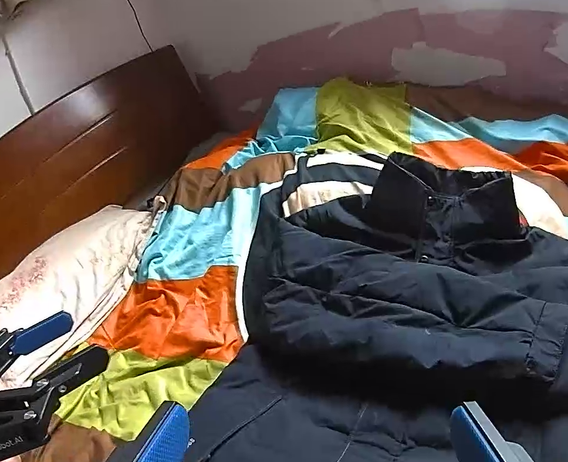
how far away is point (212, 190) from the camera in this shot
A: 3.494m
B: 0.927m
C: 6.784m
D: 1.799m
B

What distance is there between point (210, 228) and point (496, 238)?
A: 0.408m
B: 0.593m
B

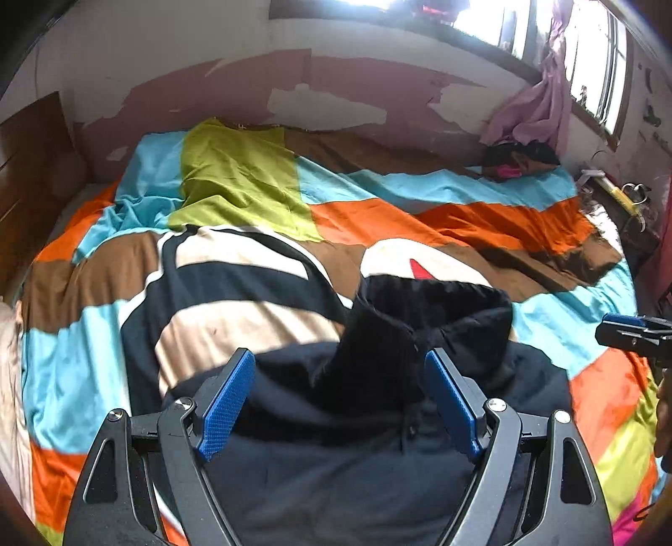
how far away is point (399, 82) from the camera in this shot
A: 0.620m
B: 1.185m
A

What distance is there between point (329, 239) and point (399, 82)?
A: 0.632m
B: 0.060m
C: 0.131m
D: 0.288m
A

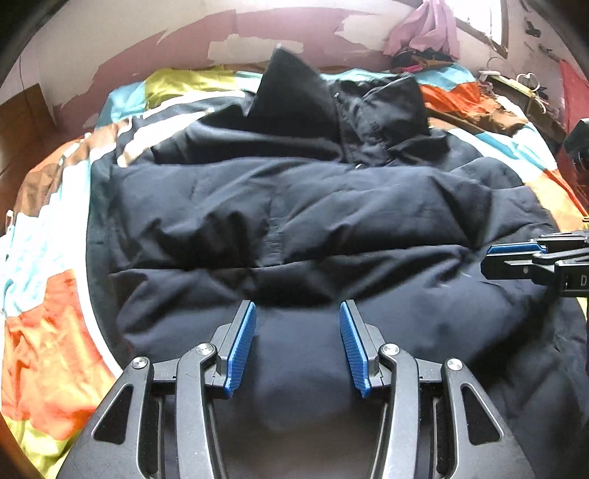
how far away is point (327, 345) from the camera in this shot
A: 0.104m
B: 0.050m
A

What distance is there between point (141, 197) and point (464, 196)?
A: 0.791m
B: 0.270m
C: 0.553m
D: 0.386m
B

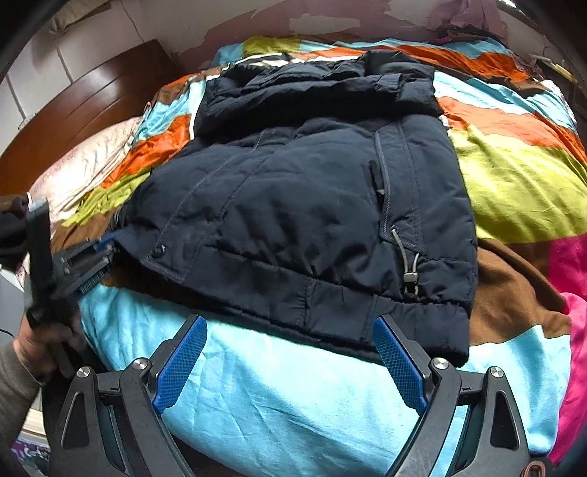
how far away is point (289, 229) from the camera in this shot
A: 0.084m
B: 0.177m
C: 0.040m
B

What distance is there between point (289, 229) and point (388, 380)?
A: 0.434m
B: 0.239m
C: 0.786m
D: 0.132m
D

